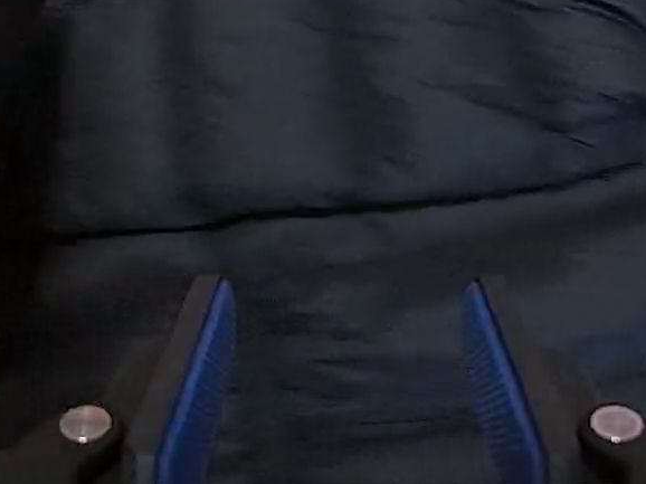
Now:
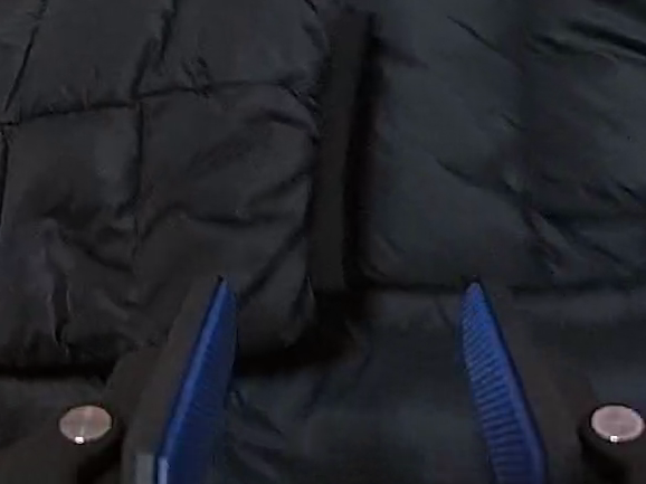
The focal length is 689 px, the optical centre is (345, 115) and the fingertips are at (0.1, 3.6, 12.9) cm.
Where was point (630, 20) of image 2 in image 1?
out of view
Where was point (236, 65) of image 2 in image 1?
[260, 45]
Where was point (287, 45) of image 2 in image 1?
[303, 26]
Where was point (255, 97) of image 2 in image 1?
[280, 69]
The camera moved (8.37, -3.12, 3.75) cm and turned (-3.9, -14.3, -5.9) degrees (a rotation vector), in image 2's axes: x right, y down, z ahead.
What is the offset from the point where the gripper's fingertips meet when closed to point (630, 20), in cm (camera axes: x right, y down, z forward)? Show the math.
Match in image 1: out of view, so can't triangulate
Estimated depth ≈ 21.5 cm
Right of the camera ≈ 9.6 cm
Down from the camera ≈ -3.2 cm
From the fingertips = (right, down, depth) − fingertips = (9.6, -3.2, 21.5) − (0.1, 3.6, 12.9) = (9.5, -6.8, 8.6) cm
If I closed now, would that point be between the fingertips? no
